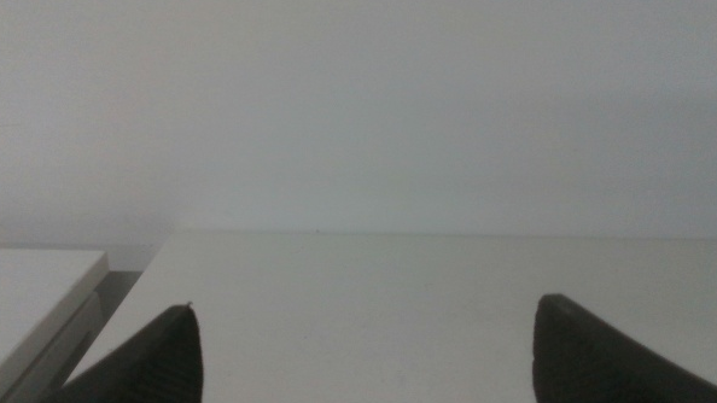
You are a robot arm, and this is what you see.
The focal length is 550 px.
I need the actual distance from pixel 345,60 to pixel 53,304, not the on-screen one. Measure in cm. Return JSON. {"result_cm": 36.9}
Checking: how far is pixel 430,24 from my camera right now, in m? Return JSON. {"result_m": 0.564}
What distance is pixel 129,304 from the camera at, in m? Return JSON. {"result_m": 0.509}
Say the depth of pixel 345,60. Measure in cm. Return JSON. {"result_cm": 58.0}
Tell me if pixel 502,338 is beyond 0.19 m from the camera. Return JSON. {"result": true}
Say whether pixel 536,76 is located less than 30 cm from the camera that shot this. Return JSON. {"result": false}
